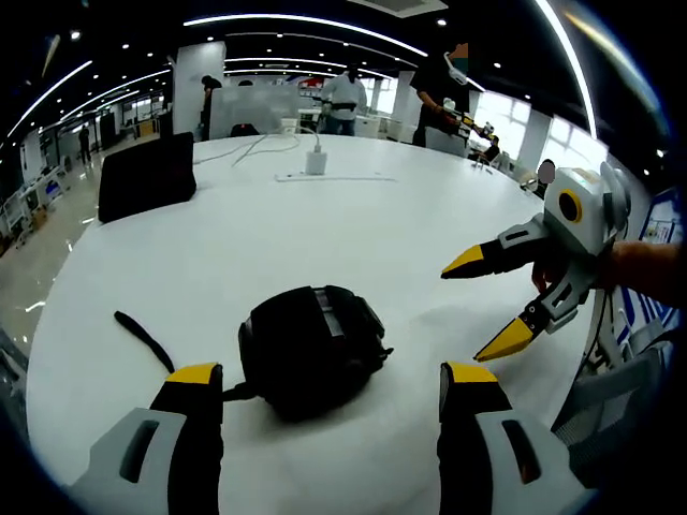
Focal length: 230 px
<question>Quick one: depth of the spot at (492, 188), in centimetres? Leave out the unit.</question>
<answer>82.2</answer>
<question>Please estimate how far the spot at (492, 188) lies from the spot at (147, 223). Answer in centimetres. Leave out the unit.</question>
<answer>119.6</answer>
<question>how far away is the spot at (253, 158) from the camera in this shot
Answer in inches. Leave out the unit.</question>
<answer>22.9</answer>
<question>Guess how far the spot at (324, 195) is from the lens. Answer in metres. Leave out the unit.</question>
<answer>0.423</answer>
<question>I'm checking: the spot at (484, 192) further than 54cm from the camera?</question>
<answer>yes</answer>
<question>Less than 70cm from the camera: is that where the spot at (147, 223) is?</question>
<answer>yes</answer>
